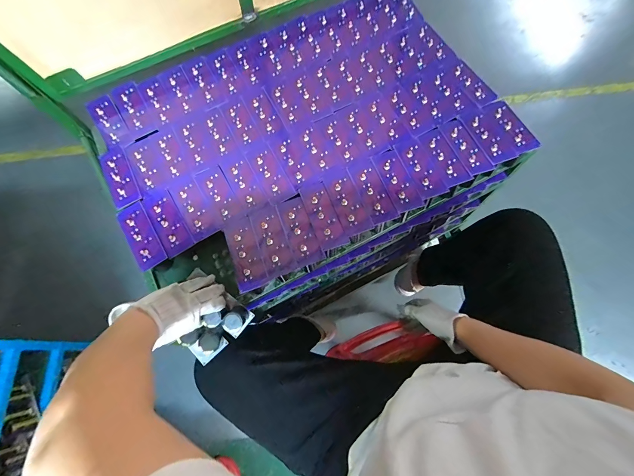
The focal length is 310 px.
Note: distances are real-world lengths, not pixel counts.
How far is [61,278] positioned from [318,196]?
68.29 inches

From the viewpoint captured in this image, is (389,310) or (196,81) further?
(389,310)

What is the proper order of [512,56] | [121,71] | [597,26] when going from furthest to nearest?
[512,56] > [597,26] > [121,71]

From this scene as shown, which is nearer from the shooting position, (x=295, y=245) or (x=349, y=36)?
(x=295, y=245)

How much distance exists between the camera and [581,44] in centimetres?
187.1

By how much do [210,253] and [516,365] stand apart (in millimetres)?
561

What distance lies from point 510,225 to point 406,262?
1.307 ft

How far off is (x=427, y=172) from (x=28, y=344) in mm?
990

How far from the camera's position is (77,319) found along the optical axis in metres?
1.62

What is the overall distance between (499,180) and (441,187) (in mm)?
256

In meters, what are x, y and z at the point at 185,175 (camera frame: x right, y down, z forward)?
(-0.267, -0.127, 0.625)

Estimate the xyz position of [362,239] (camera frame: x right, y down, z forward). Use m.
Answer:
(0.091, 0.003, 0.613)

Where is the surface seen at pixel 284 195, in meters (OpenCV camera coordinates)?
(-0.064, -0.083, 0.601)

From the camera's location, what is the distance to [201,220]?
591 mm

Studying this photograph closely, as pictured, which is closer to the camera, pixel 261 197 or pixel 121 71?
pixel 261 197

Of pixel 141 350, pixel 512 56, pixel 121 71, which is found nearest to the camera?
pixel 141 350

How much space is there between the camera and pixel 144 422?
0.757 ft

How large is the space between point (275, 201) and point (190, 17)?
411 mm

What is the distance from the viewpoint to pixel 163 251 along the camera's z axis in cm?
57.2

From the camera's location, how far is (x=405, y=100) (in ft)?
2.19

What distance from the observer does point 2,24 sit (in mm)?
468

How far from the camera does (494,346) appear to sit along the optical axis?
0.47 m

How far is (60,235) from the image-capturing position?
5.303 feet
